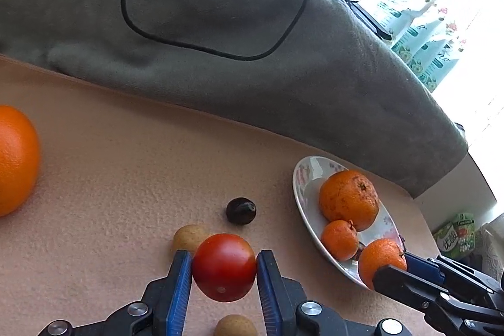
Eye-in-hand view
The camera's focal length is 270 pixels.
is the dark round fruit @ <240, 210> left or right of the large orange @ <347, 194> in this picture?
Left
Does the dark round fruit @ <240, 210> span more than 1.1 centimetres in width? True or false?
True
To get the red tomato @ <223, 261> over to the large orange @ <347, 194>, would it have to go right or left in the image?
Right
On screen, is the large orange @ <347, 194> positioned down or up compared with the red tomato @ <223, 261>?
Up
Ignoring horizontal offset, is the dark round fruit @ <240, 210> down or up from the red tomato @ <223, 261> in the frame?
Up
